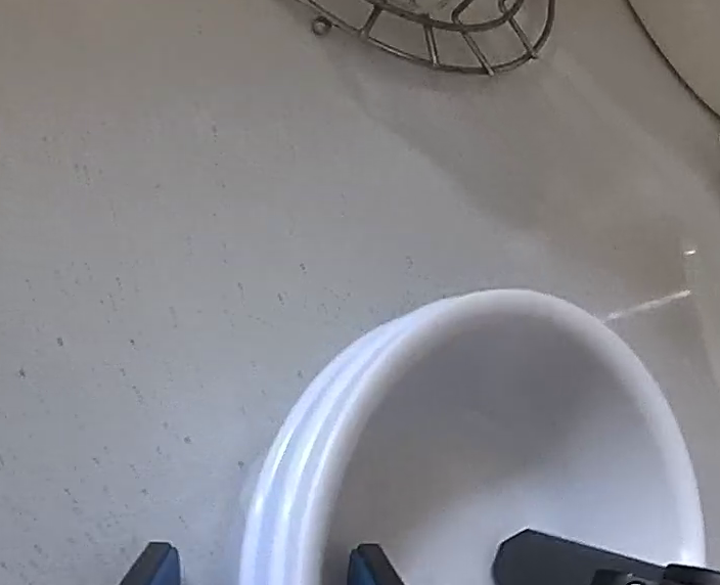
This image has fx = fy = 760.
The distance from the camera to the surface at (78, 122) is 187 mm.
Measured in 3D, the distance from the table near (23, 173) to the surface at (78, 122) is 21 mm.
Relative to the camera, the surface at (586, 408) sits at a depth of 181 mm.
The distance from the camera to the table near (23, 173) is 174 mm.
The surface at (306, 113) and the surface at (511, 376) are 102 mm apart.
